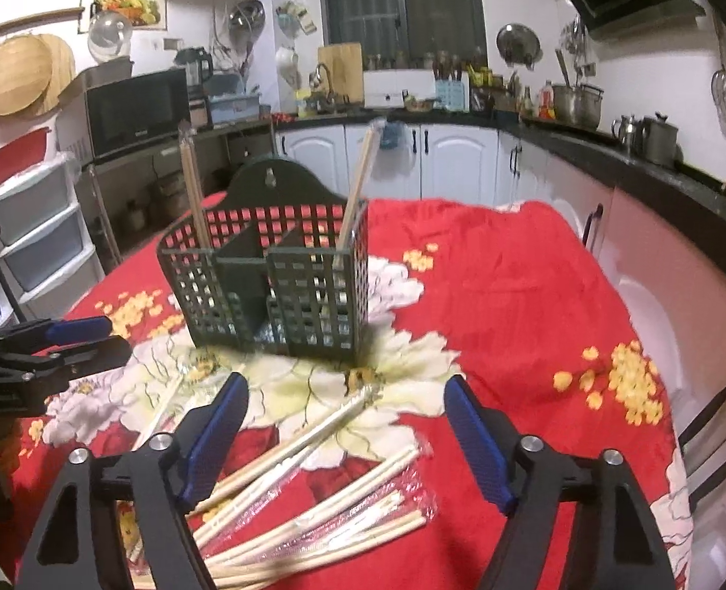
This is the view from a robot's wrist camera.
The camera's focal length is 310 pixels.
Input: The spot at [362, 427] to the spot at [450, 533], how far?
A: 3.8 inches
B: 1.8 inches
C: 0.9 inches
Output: A
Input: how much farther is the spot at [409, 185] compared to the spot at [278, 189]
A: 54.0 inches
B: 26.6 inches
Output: A
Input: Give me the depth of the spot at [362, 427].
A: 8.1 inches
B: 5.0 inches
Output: A
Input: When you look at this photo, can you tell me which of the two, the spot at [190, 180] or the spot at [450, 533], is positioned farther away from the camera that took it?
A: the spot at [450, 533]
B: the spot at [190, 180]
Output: B
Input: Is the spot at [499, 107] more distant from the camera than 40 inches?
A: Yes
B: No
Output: A
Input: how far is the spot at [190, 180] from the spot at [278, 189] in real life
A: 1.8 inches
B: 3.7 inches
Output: B
